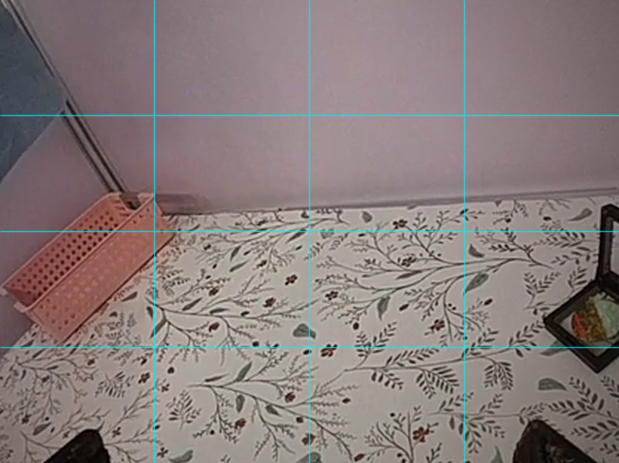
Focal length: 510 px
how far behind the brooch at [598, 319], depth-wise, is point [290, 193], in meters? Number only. 0.414
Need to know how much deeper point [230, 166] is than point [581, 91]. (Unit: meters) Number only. 0.344
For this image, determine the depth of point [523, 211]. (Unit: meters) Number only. 0.515
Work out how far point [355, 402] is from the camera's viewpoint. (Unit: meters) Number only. 0.414
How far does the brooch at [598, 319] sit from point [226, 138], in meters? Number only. 0.575
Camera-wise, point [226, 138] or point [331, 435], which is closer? point [331, 435]
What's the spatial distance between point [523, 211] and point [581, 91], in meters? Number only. 0.144
